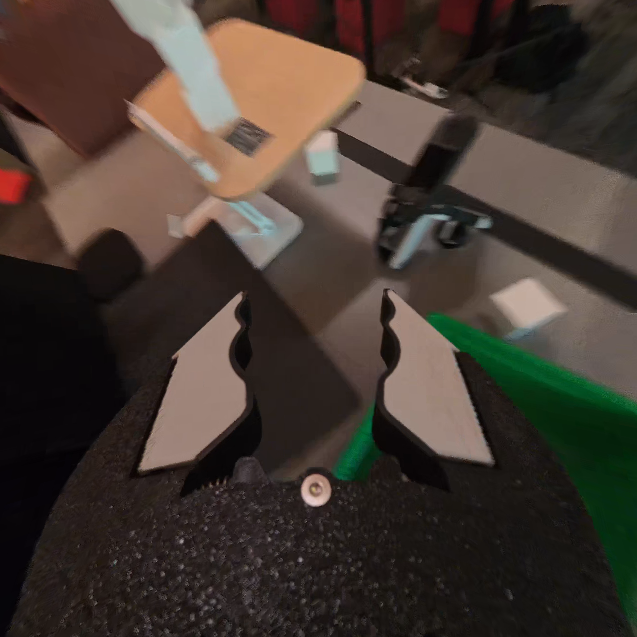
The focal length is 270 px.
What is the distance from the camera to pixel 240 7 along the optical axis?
2.761 meters

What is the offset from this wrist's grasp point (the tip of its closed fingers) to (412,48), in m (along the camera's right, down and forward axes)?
(0.649, -1.853, 1.696)

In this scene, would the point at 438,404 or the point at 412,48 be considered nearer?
the point at 438,404

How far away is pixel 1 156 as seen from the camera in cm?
274.7

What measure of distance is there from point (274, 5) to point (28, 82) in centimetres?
274.7

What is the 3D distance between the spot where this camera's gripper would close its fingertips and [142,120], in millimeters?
425

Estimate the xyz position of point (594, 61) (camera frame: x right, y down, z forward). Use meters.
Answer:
(1.490, -1.388, 1.441)

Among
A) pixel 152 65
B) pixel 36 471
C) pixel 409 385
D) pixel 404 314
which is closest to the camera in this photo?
pixel 409 385

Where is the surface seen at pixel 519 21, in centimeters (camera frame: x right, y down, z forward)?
(103.0, -152.2, 136.7)

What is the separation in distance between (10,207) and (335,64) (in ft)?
11.461

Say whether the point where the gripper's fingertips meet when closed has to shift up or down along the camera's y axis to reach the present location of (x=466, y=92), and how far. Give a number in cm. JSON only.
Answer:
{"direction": "up", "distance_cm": 132.5}

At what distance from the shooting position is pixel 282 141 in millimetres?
315

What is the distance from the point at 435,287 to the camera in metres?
0.397

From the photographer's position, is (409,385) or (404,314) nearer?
(409,385)

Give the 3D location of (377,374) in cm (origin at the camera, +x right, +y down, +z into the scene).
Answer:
(8.1, 7.8, 37.2)

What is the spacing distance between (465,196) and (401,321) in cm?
44.1

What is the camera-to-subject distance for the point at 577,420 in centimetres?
28.3

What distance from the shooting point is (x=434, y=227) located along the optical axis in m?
0.432

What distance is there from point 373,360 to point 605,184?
43.0cm

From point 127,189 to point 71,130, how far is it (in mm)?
251

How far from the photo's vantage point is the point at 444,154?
0.297 m

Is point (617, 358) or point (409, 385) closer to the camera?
point (409, 385)

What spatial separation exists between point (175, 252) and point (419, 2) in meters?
2.900

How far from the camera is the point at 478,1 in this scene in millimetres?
1425

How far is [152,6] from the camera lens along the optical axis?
0.251 m

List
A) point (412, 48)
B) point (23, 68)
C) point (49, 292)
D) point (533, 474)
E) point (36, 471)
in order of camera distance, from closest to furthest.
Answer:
point (533, 474) < point (36, 471) < point (49, 292) < point (23, 68) < point (412, 48)

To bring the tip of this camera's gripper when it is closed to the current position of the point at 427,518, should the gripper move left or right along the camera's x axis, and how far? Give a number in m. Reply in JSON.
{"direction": "right", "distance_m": 0.020}
